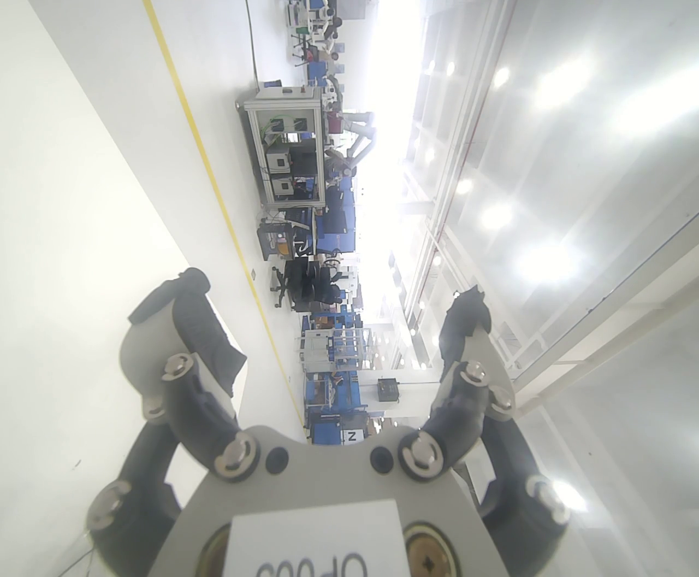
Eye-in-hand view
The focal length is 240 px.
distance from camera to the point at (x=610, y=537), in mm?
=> about 3360 millimeters
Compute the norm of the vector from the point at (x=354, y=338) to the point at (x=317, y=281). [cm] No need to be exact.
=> about 257 centimeters
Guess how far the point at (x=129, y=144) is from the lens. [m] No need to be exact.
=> about 1.31 meters
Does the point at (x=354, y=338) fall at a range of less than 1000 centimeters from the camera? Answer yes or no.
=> yes
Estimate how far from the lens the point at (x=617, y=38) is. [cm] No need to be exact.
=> about 261 centimeters
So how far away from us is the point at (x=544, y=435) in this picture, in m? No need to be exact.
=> about 4.60 meters
